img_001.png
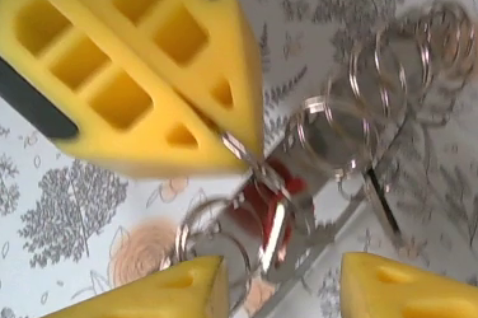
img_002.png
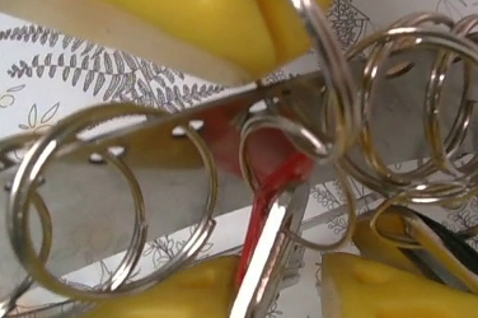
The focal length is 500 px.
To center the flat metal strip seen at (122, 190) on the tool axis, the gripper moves 2.9 cm to the left and 1.7 cm up.
